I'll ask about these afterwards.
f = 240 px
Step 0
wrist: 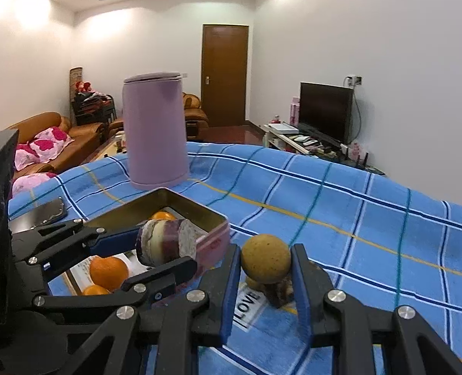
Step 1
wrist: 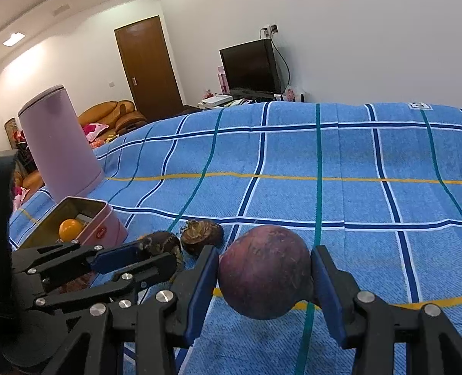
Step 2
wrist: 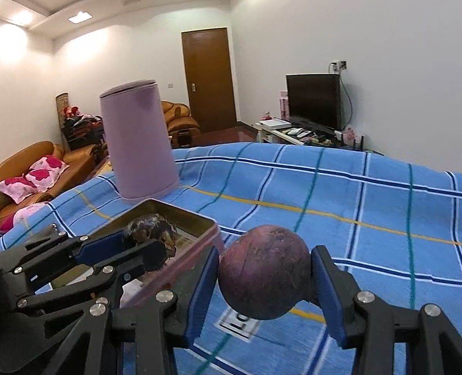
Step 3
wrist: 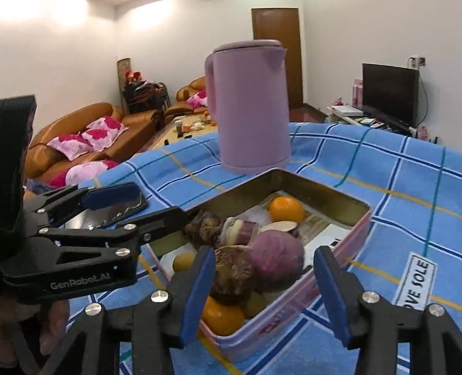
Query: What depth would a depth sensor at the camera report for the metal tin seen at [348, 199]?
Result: ~9.4 inches
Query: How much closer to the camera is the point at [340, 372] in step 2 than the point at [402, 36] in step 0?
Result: 33.8 inches
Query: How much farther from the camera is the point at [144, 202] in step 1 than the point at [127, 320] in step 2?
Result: 9.7 inches
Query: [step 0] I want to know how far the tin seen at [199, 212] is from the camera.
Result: ~12.8 inches
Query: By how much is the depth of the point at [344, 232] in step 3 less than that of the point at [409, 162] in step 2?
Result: 35.5 inches
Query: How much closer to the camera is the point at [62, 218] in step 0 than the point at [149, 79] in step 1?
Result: 138.9 inches
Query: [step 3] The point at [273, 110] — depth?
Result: ~14.7 inches
